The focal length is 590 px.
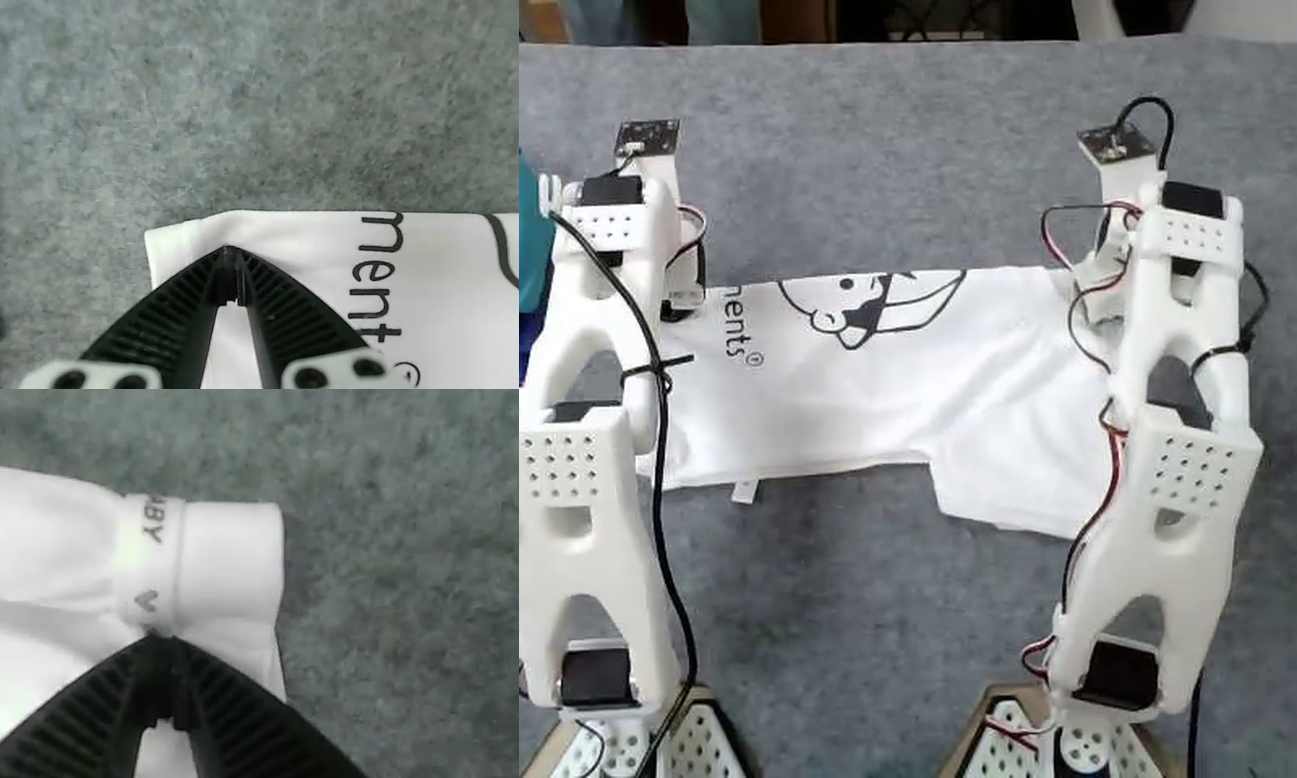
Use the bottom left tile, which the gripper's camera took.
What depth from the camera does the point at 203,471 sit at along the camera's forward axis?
0.362 ft

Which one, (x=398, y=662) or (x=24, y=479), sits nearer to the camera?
(x=24, y=479)

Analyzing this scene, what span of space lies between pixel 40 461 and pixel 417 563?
0.076 meters

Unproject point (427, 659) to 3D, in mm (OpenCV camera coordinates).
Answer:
(35, 16, 129)

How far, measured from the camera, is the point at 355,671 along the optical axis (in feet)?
0.420

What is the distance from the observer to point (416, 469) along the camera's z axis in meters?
0.115

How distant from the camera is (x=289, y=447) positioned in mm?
111

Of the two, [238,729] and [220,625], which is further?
[220,625]

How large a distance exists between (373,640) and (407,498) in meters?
0.030

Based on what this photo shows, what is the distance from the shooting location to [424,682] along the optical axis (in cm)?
13.0

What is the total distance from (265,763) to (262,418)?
6.1 centimetres

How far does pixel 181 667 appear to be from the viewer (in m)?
0.114

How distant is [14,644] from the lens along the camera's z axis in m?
0.112

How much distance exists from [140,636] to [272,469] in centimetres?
4.3

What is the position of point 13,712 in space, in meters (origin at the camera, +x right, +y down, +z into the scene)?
(-0.050, 0.026, 0.116)

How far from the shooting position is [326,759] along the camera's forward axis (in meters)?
0.093

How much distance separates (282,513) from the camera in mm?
115

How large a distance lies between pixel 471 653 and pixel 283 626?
4.0cm

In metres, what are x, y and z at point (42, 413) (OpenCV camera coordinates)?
(-0.039, -0.031, 0.104)

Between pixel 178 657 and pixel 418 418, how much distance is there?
64 mm

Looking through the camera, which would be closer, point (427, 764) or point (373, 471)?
point (373, 471)
